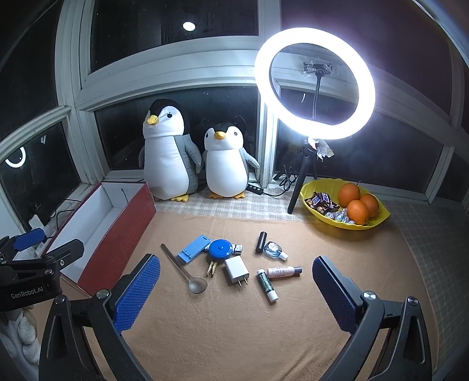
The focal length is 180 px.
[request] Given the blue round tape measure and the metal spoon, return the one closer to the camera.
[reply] The metal spoon.
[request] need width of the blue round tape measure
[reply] Roughly 49 mm.
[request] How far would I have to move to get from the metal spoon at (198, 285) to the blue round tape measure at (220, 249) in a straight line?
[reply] Roughly 90 mm.
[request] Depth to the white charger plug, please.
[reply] Roughly 334 mm.
